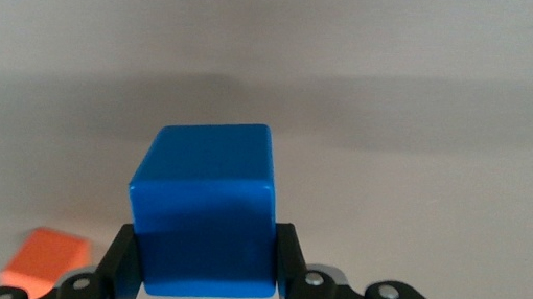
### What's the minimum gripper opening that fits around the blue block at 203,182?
About 4.8 centimetres

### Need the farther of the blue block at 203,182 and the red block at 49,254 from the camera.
The red block

